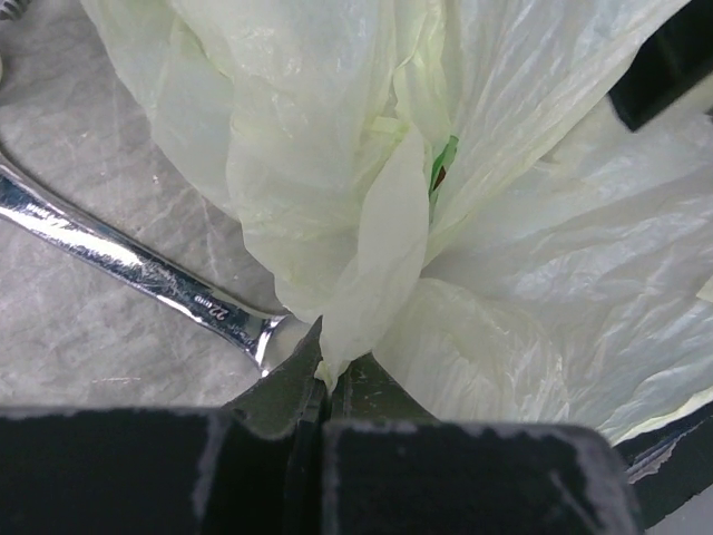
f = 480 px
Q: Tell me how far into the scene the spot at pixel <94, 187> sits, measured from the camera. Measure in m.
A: 0.219m
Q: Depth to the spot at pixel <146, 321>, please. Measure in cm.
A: 23.0cm
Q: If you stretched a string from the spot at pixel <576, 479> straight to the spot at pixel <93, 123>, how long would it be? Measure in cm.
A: 24.1cm
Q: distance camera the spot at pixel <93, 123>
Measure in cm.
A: 21.6cm
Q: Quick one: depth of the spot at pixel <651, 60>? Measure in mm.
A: 153mm
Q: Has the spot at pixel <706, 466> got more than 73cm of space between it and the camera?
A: no
